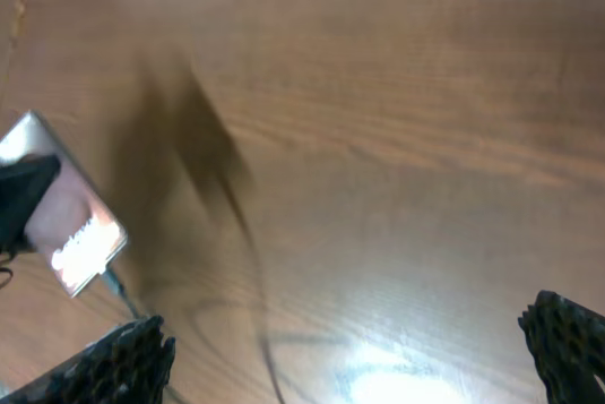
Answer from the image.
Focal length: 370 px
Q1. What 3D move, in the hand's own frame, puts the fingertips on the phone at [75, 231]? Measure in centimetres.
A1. left 22 centimetres, down 8 centimetres and forward 20 centimetres

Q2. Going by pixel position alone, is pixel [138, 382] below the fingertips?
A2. yes

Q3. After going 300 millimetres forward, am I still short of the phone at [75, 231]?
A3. no

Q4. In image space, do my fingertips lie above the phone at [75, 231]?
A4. no

